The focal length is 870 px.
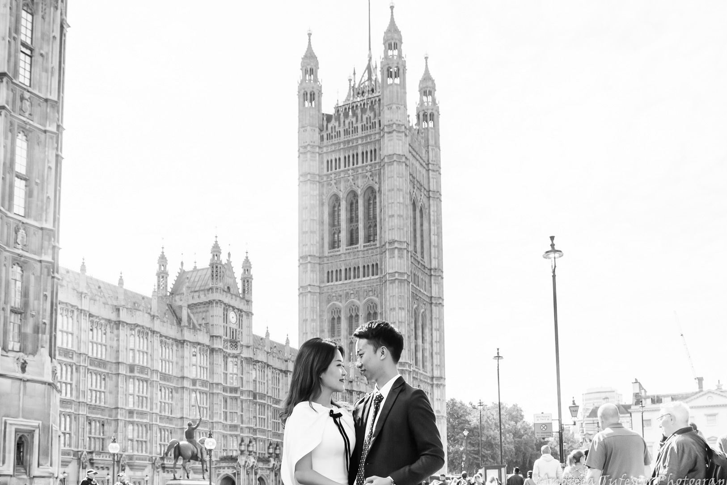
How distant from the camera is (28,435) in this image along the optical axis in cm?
1923

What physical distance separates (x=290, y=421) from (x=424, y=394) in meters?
0.76

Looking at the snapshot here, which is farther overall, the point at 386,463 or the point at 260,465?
the point at 260,465

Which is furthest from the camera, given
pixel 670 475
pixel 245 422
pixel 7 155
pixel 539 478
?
pixel 245 422

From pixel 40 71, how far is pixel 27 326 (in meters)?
6.17

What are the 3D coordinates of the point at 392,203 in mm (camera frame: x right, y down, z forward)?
(2647, -3497, 78703)

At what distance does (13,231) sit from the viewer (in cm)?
1974

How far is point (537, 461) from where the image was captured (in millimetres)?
16276

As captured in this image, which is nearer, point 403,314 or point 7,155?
point 7,155

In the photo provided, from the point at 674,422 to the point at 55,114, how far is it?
702 inches

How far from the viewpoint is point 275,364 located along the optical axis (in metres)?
64.8

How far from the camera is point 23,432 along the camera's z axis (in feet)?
62.6

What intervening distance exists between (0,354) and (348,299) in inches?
2413

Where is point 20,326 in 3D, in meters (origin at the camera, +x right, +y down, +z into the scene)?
(-7.79, 1.91, 19.69)

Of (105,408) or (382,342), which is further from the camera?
(105,408)

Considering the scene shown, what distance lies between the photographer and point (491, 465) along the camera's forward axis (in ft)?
138

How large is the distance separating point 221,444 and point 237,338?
7.35 meters

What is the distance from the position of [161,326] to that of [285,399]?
48.3m

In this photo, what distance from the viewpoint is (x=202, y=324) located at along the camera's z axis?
57.7 m

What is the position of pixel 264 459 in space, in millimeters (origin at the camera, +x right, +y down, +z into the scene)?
(-6881, 15081, 60426)

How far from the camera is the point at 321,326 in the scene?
79618 mm

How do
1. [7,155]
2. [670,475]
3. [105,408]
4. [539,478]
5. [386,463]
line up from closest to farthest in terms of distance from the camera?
[386,463]
[670,475]
[539,478]
[7,155]
[105,408]

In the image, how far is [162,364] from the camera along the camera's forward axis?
5186 centimetres
